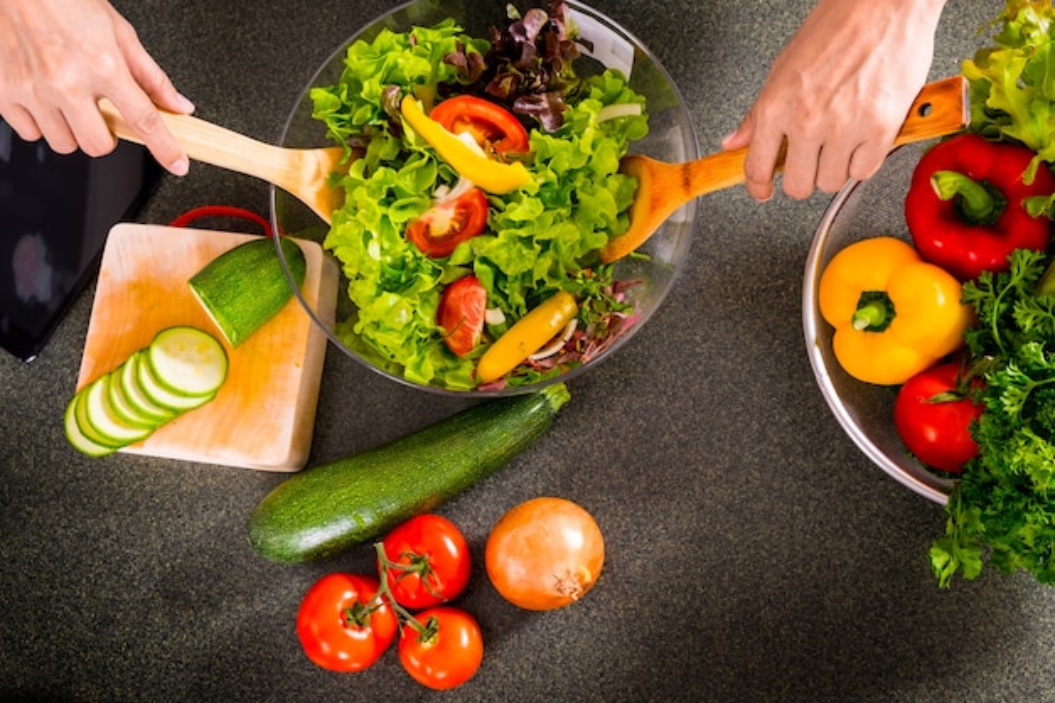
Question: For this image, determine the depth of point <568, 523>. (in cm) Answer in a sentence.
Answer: The range from the camera to point <568, 523> is 103.5 centimeters.

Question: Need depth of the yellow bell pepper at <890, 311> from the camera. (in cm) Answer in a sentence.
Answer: The z-distance from the camera to the yellow bell pepper at <890, 311> is 97.6 centimeters.

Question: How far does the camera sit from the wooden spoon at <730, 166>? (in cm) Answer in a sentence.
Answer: Relative to the camera, the wooden spoon at <730, 166> sits at a depth of 91.1 centimeters.

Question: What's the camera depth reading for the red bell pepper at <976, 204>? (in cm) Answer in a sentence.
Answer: The camera sees the red bell pepper at <976, 204> at a depth of 95.2 centimeters.

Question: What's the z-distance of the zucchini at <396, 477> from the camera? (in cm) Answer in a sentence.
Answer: The zucchini at <396, 477> appears at a camera distance of 106.7 centimeters.

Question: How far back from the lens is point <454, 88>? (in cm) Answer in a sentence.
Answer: The depth of point <454, 88> is 99.3 centimeters.

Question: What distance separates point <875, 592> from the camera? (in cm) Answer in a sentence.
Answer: The camera is separated from point <875, 592> by 106.5 centimeters.

